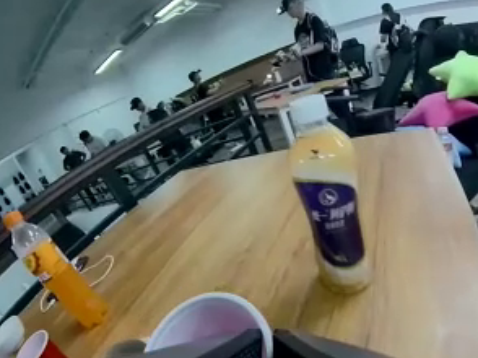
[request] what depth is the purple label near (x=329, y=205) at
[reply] It's about 0.216m away.
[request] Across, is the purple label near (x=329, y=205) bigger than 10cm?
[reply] No.
